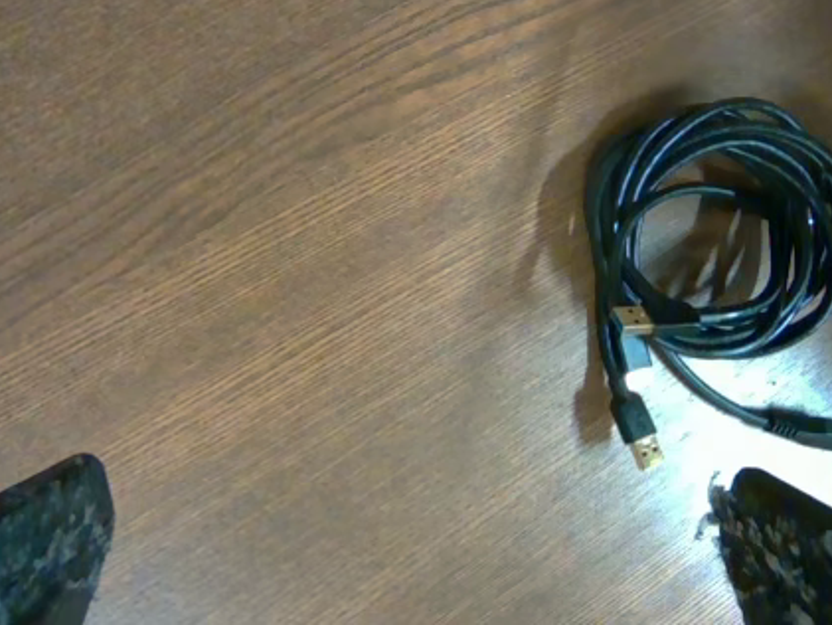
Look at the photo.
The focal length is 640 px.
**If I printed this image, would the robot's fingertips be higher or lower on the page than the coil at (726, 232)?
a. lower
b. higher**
a. lower

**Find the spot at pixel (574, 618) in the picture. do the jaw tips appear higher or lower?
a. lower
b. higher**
b. higher

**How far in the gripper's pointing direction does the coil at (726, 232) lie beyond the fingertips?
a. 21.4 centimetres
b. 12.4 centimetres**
a. 21.4 centimetres

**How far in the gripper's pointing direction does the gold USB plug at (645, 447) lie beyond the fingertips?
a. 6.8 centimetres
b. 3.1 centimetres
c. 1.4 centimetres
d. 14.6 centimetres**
d. 14.6 centimetres

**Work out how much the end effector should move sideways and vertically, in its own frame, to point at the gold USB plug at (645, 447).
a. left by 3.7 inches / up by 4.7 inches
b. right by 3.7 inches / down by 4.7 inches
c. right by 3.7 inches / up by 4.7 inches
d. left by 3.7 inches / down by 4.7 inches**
b. right by 3.7 inches / down by 4.7 inches

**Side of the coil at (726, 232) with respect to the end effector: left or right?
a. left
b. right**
b. right

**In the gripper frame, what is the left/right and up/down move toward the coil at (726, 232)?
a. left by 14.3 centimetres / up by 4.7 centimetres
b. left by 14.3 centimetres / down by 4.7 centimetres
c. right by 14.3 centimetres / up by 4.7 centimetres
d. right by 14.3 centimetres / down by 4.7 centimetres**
d. right by 14.3 centimetres / down by 4.7 centimetres

